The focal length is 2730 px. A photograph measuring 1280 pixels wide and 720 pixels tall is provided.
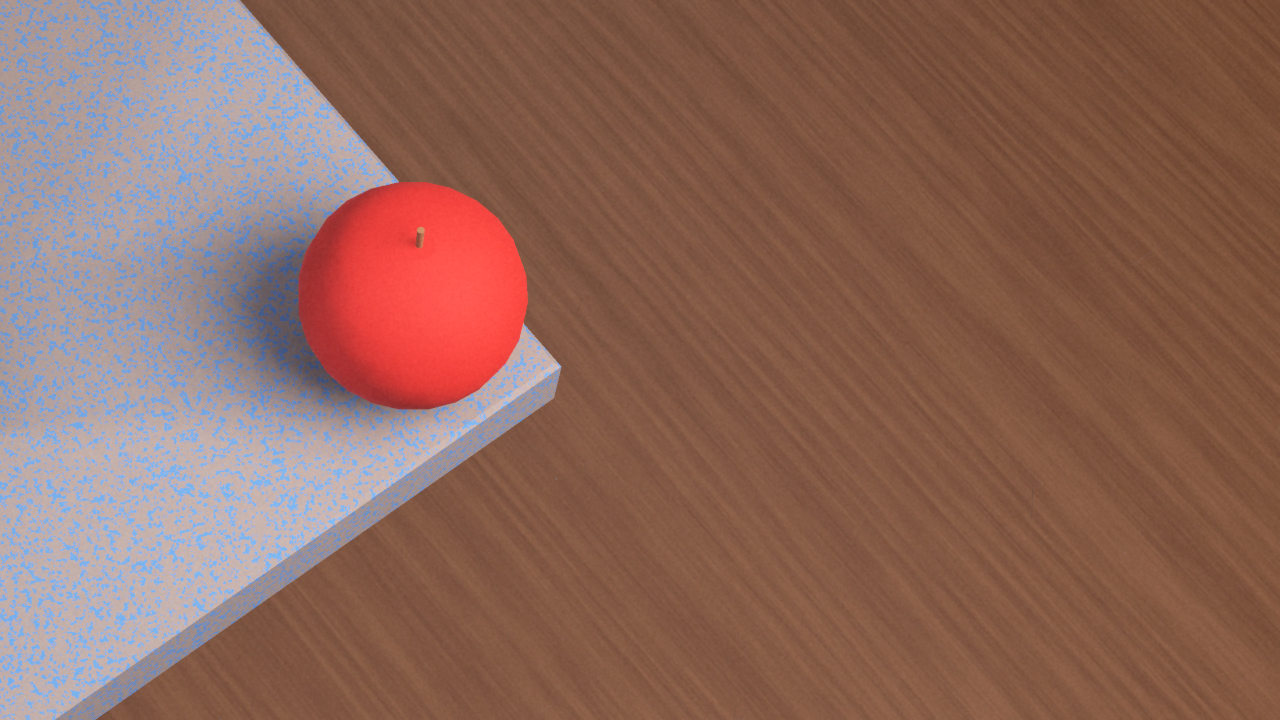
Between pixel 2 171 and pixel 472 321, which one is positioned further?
pixel 2 171

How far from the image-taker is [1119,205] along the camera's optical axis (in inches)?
85.06

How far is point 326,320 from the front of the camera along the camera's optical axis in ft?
2.972

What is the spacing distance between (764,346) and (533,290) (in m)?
0.180

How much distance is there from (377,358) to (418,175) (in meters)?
1.199

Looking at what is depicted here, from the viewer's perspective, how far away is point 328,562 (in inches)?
76.36

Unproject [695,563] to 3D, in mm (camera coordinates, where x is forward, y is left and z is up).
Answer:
(1976, -40, -147)

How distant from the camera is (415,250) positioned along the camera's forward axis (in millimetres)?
900

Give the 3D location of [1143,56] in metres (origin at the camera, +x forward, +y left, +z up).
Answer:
(2.228, -0.411, 0.248)

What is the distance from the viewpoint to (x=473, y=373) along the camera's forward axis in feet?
3.001

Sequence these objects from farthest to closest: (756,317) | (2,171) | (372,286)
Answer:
(756,317) → (2,171) → (372,286)

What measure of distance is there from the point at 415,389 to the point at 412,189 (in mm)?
68

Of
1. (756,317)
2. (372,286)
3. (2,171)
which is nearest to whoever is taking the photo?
(372,286)

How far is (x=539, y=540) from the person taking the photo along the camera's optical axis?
1968mm

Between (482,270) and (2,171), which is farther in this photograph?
(2,171)

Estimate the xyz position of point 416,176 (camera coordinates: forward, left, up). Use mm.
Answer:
(2089, 171, 141)

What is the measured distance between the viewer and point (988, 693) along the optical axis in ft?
6.434

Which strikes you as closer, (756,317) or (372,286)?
(372,286)

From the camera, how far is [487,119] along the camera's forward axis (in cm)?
211.9

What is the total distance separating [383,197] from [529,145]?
1205mm

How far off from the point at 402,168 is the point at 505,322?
1192 millimetres

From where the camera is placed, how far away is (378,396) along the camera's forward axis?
3.010ft

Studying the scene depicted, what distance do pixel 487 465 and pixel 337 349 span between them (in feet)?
3.558
